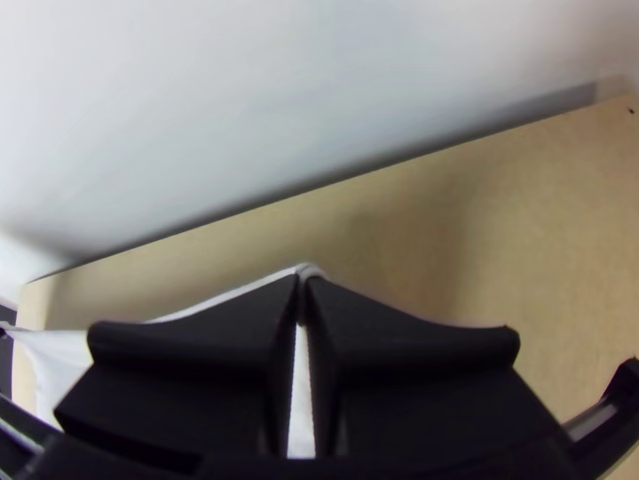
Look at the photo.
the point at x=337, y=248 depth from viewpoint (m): 0.227
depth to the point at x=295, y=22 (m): 0.154
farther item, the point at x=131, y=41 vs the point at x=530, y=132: point at x=530, y=132
